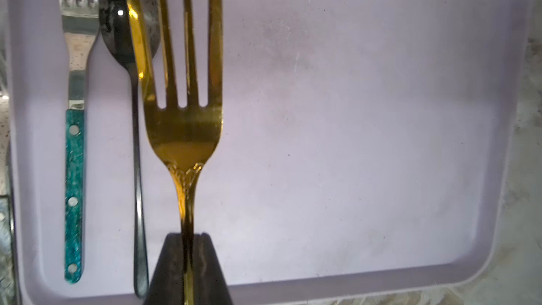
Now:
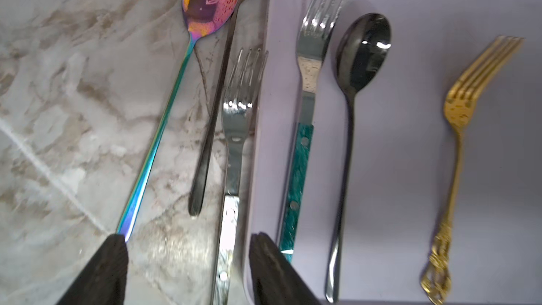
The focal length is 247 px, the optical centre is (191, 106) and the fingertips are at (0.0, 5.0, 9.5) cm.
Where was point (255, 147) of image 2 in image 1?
[23, 141]
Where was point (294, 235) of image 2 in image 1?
[80, 234]
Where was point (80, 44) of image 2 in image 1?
out of view
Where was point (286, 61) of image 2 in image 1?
[52, 37]
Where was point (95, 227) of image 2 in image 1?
out of view
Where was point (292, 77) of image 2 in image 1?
[61, 56]
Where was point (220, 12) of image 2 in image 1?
out of view
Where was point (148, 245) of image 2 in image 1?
out of view
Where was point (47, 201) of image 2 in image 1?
out of view
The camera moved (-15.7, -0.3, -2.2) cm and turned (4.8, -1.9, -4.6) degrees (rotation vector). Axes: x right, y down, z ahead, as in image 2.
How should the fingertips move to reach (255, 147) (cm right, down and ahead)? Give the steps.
Match in image 1: (23, 141)
Lens distortion: small
With the camera's turn undone = (23, 141) rotated by (-4.8, 1.9, 4.6) degrees = (30, 148)
Shift in x = 30 − 255 = -225 px
Pixels from centre = 30 − 191 = -161 px
Depth = (focal length × move right − pixels from centre × move ahead) / shift = (247 × (-15.7) − (-161) × (-2.2)) / (-225) = (-3877.9 − 354.2) / (-225) = -4232.1 / (-225) = 18.8 cm
Right of the camera ≈ 4.8 cm
Down from the camera ≈ 2.9 cm
From the fingertips = (right, down, depth) − fingertips = (4.8, 2.9, 18.8) − (0.0, 5.0, 9.5) = (4.8, -2.1, 9.3) cm
Between the fingers? no
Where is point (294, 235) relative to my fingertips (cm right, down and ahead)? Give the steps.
Match in image 1: (80, 234)
Lens distortion: small
With the camera's turn undone = (80, 234) rotated by (-4.8, 1.9, 4.6) degrees = (74, 250)
Shift in x = 74 − 294 = -220 px
Pixels from centre = 74 − 191 = -117 px
Depth = (focal length × move right − pixels from centre × move ahead) / shift = (247 × (-15.7) − (-117) × (-2.2)) / (-220) = (-3877.9 − 257.4) / (-220) = -4135.3 / (-220) = 18.8 cm
Right of the camera ≈ 7.9 cm
Down from the camera ≈ 9.2 cm
From the fingertips = (right, down, depth) − fingertips = (7.9, 9.2, 18.8) − (0.0, 5.0, 9.5) = (7.9, 4.2, 9.3) cm
Between the fingers? no
